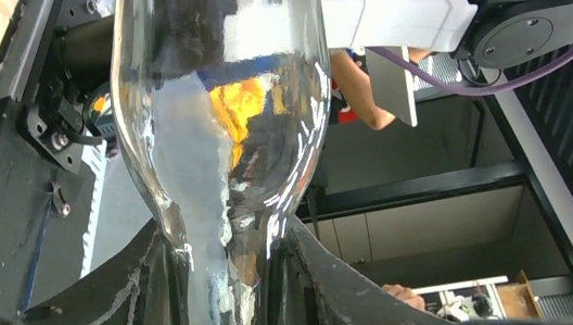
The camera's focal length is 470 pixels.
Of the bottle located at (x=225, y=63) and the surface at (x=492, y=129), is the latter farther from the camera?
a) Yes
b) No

a)

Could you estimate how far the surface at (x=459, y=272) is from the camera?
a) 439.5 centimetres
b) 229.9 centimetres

a)

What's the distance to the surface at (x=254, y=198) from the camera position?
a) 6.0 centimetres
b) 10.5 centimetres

b)

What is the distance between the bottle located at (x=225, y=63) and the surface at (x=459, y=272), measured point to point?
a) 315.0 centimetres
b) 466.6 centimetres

b)

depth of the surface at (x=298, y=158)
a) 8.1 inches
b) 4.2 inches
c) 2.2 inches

b)

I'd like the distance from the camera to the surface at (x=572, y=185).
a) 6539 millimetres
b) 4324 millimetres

b)

